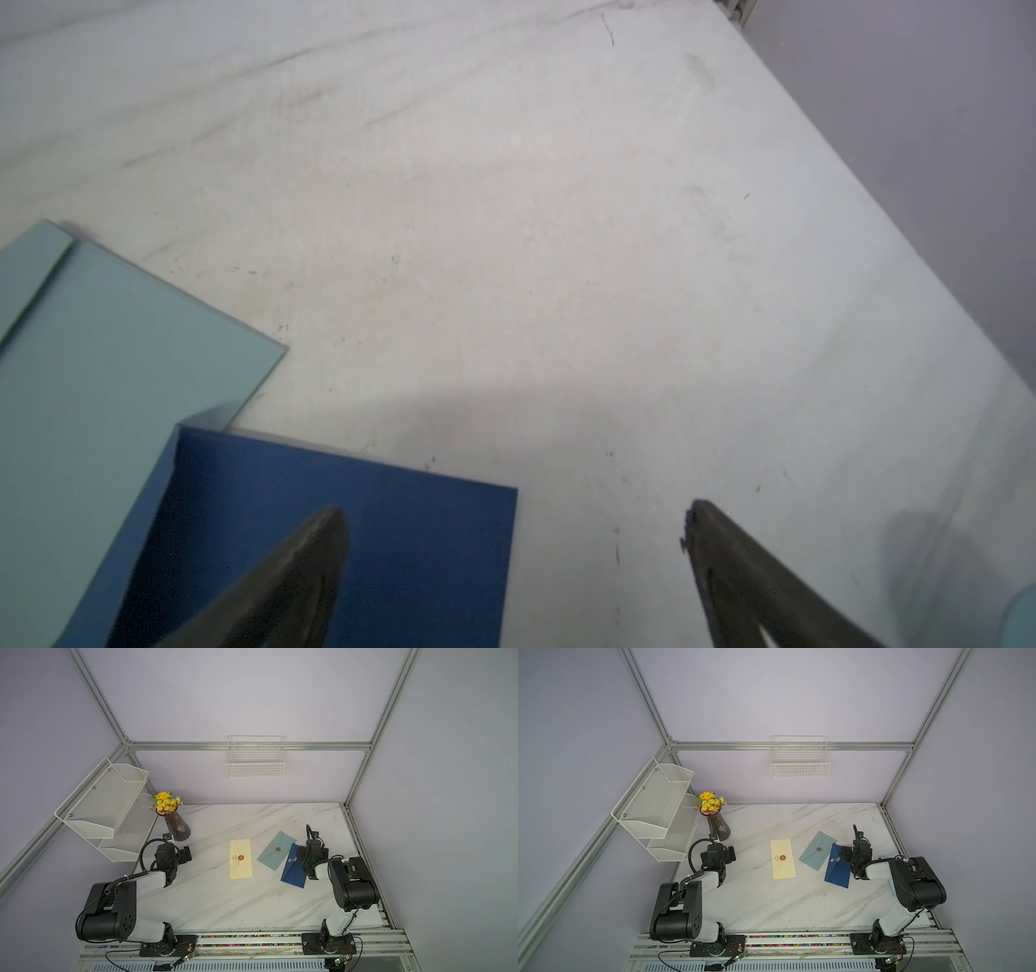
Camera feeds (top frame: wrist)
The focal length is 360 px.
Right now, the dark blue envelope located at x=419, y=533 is 3.5 cm from the gripper tips.
